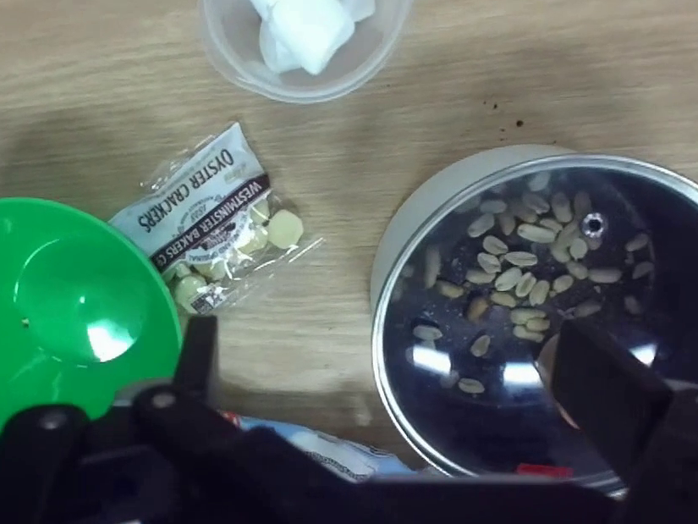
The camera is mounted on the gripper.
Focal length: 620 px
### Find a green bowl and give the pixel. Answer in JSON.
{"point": [30, 312]}

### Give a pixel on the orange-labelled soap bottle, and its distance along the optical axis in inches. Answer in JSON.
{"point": null, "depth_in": null}

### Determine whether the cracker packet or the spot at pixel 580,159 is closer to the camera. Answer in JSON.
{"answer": "spot at pixel 580,159"}

